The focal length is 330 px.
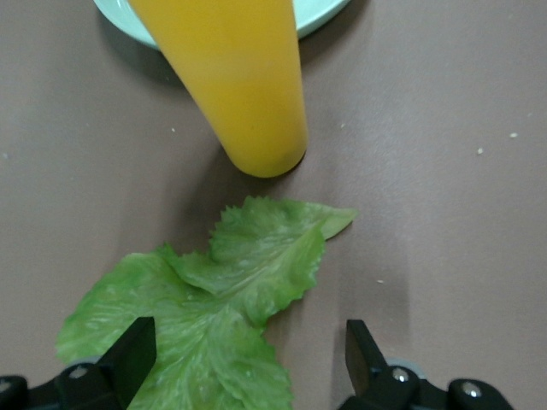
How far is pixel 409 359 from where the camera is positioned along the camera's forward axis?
0.15 metres

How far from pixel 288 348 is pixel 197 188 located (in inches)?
3.88

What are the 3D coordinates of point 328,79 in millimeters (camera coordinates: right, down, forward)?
(32, -76, 198)

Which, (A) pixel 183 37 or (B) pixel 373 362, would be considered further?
(B) pixel 373 362

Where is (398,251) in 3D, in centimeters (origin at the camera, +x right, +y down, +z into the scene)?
(6.2, 2.3, 16.5)

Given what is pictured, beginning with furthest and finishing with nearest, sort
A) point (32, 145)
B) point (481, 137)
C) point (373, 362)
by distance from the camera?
point (32, 145), point (481, 137), point (373, 362)

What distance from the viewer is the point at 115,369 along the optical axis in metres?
0.11

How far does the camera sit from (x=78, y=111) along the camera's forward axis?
8.50 inches

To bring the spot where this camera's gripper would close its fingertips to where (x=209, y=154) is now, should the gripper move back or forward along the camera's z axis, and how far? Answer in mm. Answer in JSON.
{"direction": "forward", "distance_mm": 31}

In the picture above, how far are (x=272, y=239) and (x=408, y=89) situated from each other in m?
0.12

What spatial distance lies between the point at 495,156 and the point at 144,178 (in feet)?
0.64

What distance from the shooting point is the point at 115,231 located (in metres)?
0.19

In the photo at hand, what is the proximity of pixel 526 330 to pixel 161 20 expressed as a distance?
18.8 cm

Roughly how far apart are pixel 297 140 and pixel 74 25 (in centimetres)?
20.1

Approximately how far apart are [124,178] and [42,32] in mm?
144

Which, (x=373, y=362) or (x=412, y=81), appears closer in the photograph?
(x=373, y=362)

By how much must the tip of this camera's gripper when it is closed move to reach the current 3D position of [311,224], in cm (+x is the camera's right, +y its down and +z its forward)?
(2.9, -5.1, 0.5)

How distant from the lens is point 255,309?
154mm

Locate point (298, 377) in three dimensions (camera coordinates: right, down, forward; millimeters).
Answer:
(11, 81, 155)

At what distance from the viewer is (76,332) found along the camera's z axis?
0.489 feet

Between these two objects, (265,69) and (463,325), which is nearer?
(265,69)

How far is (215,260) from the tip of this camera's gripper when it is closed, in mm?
38

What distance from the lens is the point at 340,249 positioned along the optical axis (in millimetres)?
169

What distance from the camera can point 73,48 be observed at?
0.23 m

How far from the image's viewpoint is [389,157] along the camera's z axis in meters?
0.18

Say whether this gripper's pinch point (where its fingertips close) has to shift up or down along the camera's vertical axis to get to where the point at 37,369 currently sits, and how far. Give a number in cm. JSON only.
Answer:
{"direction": "down", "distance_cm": 2.6}

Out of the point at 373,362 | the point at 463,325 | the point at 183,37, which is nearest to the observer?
the point at 183,37
